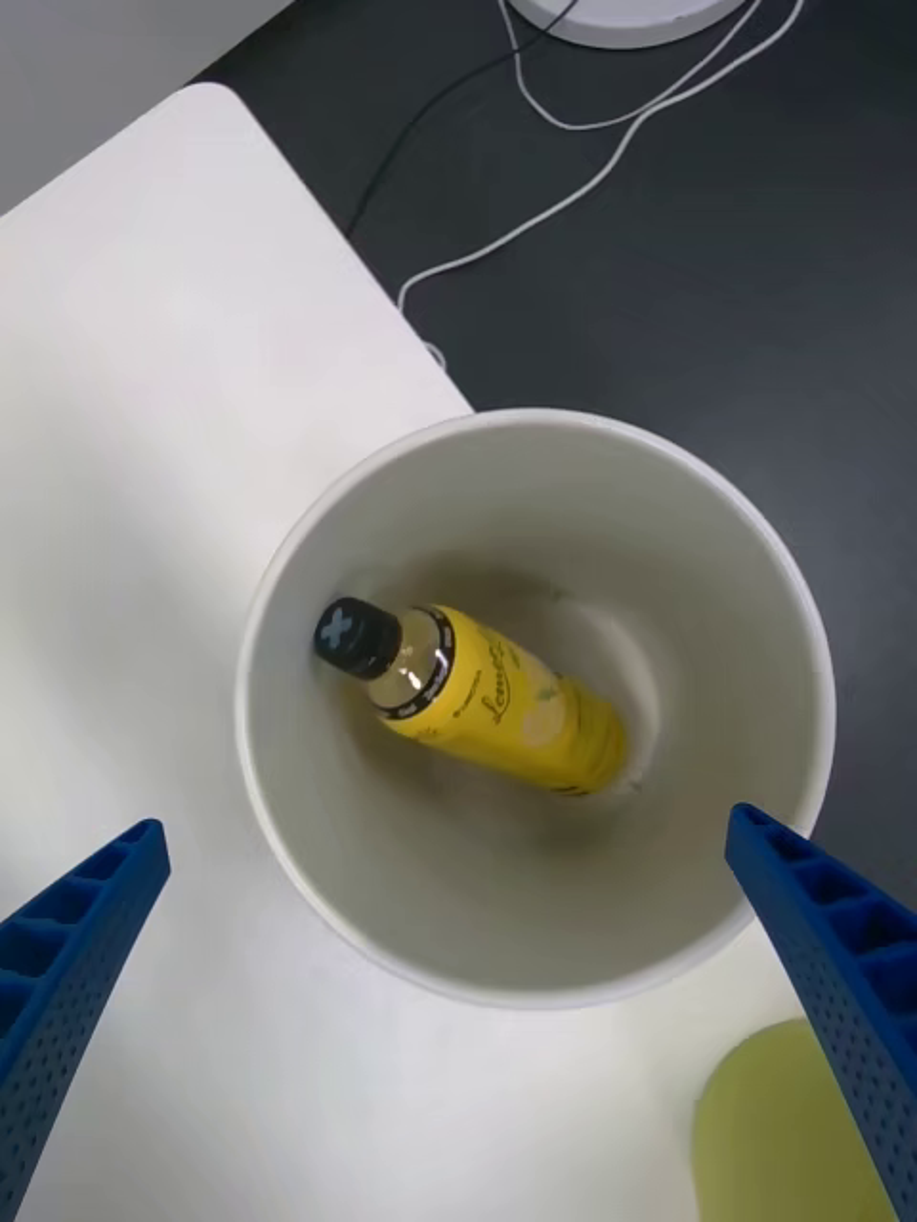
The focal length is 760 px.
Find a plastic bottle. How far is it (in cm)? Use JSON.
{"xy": [476, 695], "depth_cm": 33.3}
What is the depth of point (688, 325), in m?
1.306
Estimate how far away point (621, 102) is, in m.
1.401
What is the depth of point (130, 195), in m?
0.606
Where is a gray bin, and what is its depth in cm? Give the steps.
Pixel: (270, 764)
Opposite edges: (367, 953), (698, 462)
Size in pixels = √((698 - 367)² + (953 - 462)²) = 592 px
Actual size ≈ 20.7 cm
Depth = focal length · actual size / size in pixels = 760 · 20.7 / 592 = 26.6 cm
